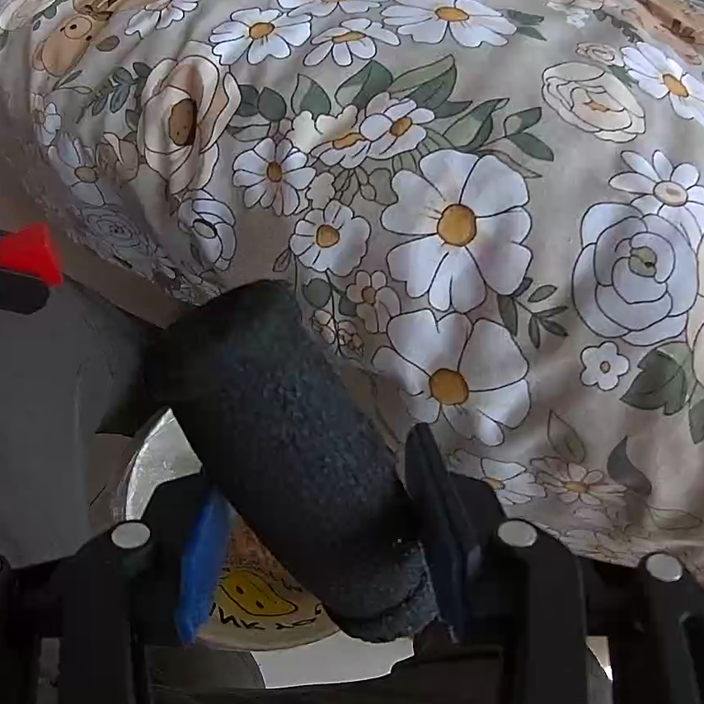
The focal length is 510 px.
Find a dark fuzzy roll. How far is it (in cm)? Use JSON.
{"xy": [295, 438], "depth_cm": 8.2}
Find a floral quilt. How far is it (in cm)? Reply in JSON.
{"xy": [493, 149], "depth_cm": 22.4}
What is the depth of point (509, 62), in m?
0.243
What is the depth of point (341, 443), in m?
0.086
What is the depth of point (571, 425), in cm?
21.1
